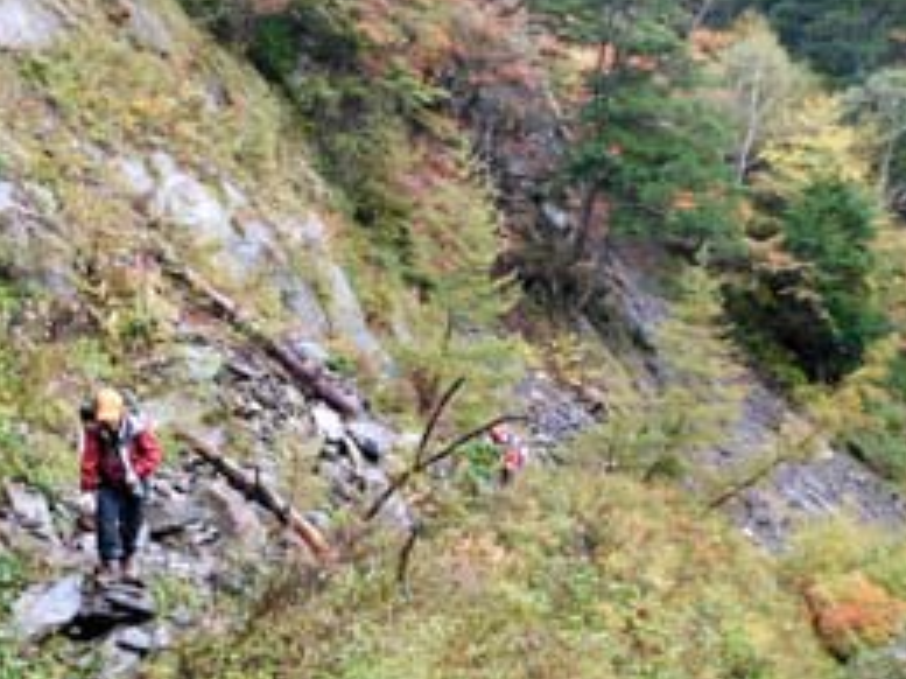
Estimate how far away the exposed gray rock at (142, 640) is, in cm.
608.2
